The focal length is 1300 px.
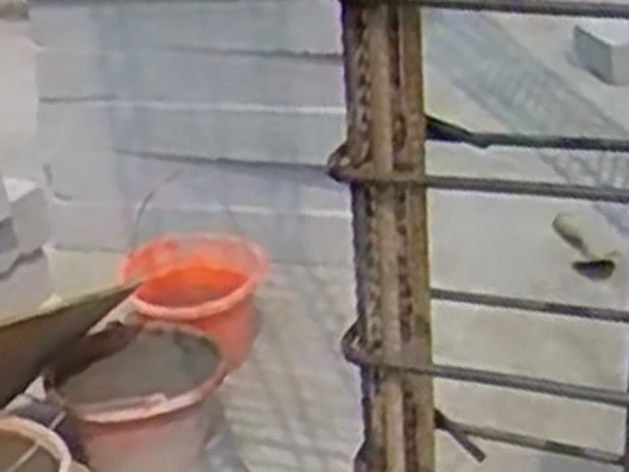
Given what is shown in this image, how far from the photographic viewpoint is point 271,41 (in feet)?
7.306

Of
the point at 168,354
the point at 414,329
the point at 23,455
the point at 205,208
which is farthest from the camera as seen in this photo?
the point at 205,208

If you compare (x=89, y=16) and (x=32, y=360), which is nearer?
(x=32, y=360)

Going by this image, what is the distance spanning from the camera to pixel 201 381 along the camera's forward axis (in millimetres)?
1732

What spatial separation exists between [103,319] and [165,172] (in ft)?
1.413

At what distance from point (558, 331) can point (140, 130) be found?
1103 millimetres

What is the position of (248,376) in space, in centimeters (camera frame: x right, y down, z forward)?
(-10.5, 22.5, 207.1)

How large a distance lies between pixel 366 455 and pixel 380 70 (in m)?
0.232

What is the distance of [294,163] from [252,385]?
1.410 ft

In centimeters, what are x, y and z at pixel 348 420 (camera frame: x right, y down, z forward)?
(5.0, 27.2, 191.6)

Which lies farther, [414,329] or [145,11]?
[145,11]

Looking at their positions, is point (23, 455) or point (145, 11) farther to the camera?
point (145, 11)

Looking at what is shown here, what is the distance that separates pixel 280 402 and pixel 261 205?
48.6cm

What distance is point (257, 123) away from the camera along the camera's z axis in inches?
90.51

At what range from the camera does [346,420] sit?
75.47 inches

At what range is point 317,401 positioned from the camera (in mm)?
1973

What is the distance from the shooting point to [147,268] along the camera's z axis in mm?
2236

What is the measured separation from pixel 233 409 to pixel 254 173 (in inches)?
21.56

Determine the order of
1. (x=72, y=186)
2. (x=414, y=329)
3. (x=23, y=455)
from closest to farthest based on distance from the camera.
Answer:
(x=414, y=329)
(x=23, y=455)
(x=72, y=186)

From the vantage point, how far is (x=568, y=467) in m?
1.583

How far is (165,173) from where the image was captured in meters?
2.336

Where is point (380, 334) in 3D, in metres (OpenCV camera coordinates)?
(0.036, 0.055, 0.725)

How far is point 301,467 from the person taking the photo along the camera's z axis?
184.5 cm
